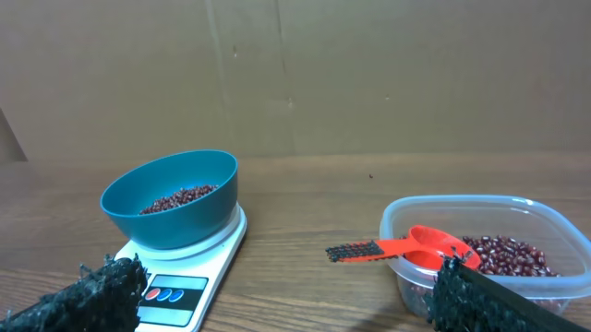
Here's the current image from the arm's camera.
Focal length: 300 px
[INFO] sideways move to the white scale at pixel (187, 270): 12 centimeters to the left
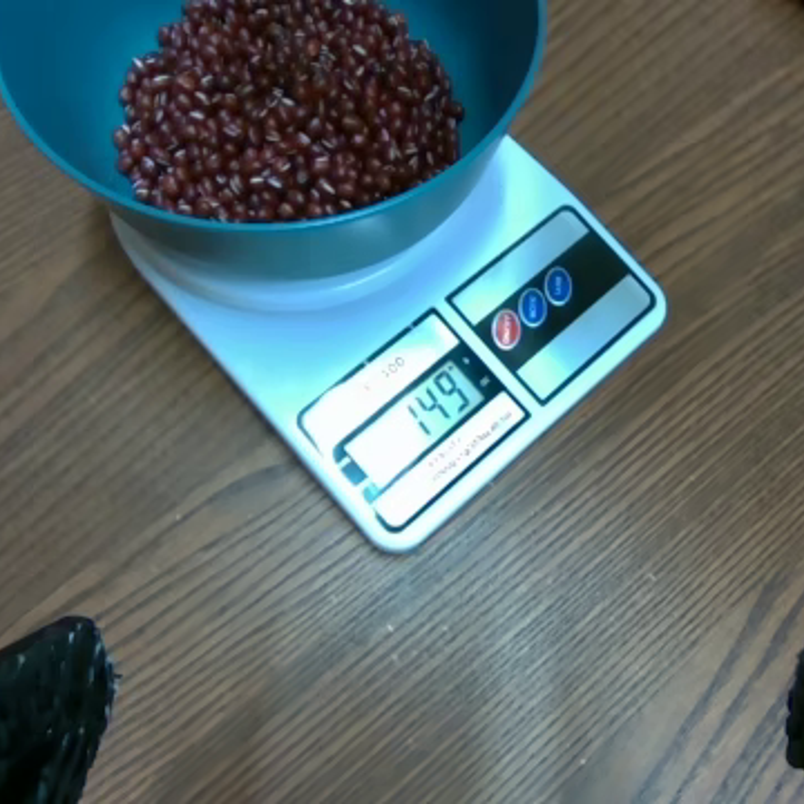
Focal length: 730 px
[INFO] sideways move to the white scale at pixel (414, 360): 2 centimeters to the left
